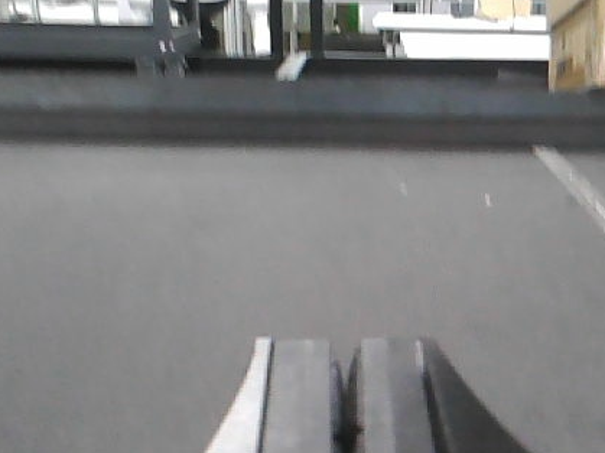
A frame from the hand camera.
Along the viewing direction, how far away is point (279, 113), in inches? I'd estimate 37.2 inches.
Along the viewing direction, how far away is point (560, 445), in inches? I'd estimate 15.3 inches.
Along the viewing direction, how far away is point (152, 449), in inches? I'd estimate 15.6 inches.
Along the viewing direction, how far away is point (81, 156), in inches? I'd estimate 36.0 inches.
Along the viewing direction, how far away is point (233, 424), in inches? I'd estimate 3.8 inches.
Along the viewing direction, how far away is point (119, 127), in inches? I'd estimate 38.5 inches.
